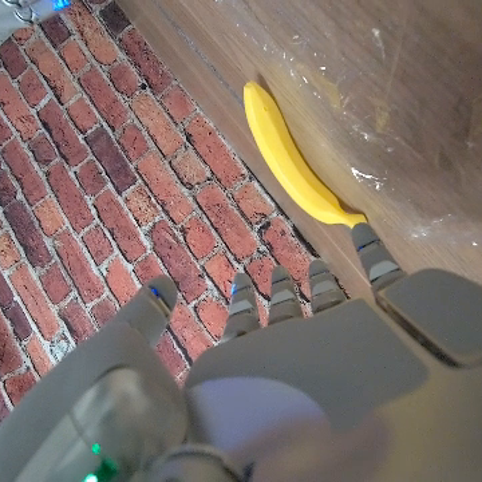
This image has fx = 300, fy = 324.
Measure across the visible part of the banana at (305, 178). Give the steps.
Real span ≈ 15.4 cm
Edges: (244, 99), (340, 223)
Apparent span = √((340 − 244)² + (223 − 99)²) = 157 px
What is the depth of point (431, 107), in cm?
14.3
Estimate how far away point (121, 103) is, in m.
0.741
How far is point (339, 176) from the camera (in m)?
0.284
